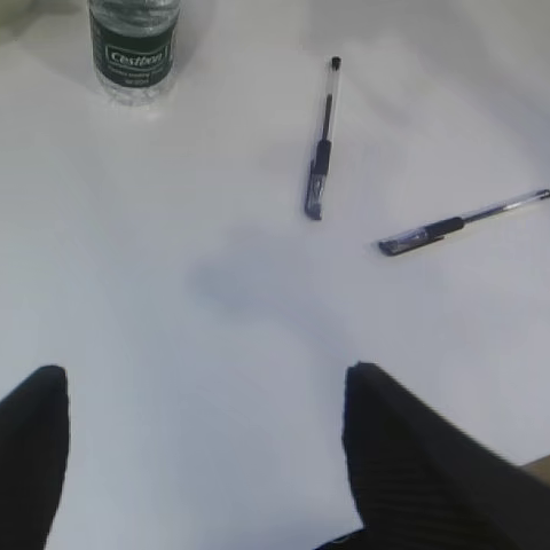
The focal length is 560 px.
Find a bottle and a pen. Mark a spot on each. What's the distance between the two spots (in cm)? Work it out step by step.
Bottle: pixel (133, 31), depth: about 36.1 cm
Pen: pixel (431, 234), depth: about 41.5 cm
Gap across the image: about 24.8 cm
Depth gap = 41.5 - 36.1 = 5.4 cm
Straight-line distance = sqrt(gap across the image^2 + depth gap^2) = sqrt(24.8^2 + 5.4^2) = 25.4 cm
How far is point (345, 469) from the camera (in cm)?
36.6
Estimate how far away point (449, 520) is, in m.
0.074
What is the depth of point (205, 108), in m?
0.441
